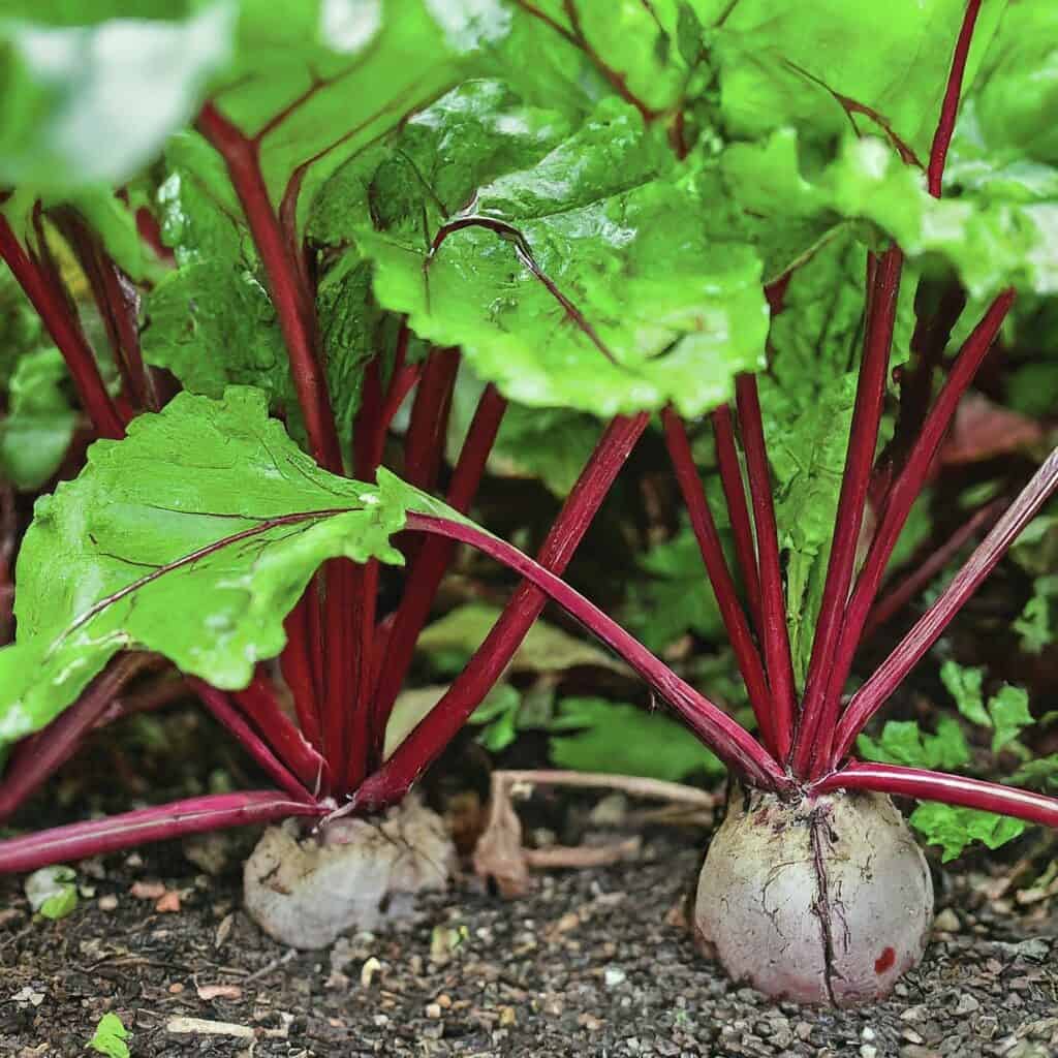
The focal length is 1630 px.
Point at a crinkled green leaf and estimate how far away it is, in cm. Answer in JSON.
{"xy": [583, 255], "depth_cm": 43.0}
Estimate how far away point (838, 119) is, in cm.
45.6
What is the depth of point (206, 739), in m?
0.610
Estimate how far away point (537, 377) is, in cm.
37.6
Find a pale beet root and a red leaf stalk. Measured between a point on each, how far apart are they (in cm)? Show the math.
Pale beet root: pixel (814, 896), depth ≈ 45.4 cm
Red leaf stalk: pixel (851, 504), depth ≈ 45.2 cm
Offset across the image ≈ 10.9 cm
Depth offset = 45.4 − 45.2 = 0.2 cm
Total distance = √(offset across the image² + depth offset²) = √(10.9² + 0.2²) = 10.9 cm
